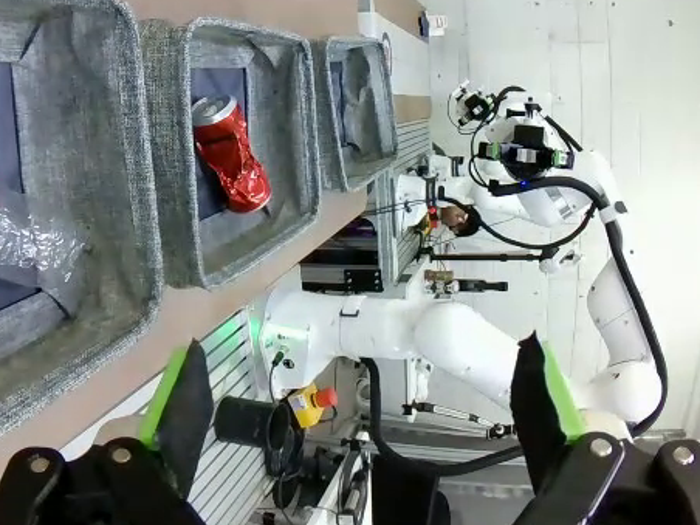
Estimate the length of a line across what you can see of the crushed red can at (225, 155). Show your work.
Real size ≈ 4.7 cm
Opposite edges: (207, 162), (250, 146)
Size in pixels = √((250 − 207)² + (162 − 146)²) = 46 px
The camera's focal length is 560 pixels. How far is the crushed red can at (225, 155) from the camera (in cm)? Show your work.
Distance from the camera = focal length × real size ÷ size in pixels = 560 × 4.7 ÷ 46 = 57.2 cm
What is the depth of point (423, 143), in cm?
272.2
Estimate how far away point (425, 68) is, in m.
2.83
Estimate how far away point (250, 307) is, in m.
0.97
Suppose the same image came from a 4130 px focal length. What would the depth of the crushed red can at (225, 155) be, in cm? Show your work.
Distance from the camera = focal length × real size ÷ size in pixels = 4130 × 4.7 ÷ 46 = 422.0 cm
